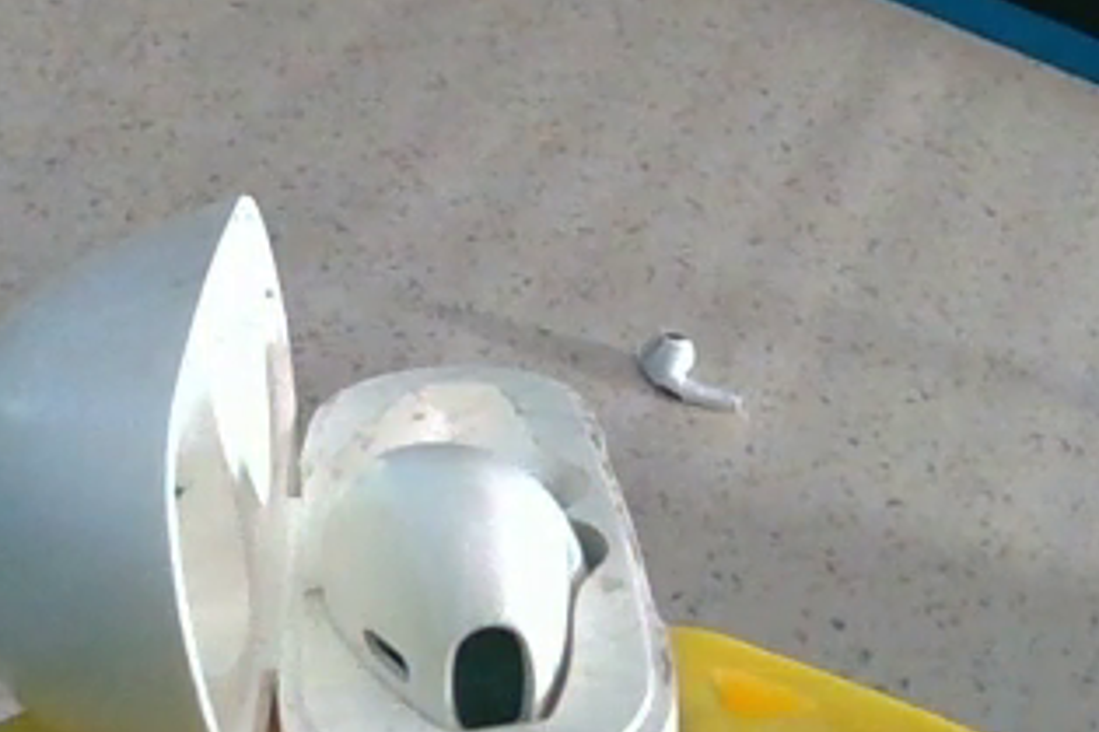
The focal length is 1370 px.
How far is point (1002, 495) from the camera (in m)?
0.407
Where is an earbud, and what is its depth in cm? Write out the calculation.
Location: (449, 565)
Edges: (422, 711), (472, 446)
Size in the image = √((472 − 422)² + (711 − 446)²) = 270 px
Real size ≈ 1.4 cm
Depth = focal length × real size ÷ size in the image = 1370 × 1.4 ÷ 270 = 7.1 cm
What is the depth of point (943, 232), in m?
0.501
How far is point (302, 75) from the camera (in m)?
0.506
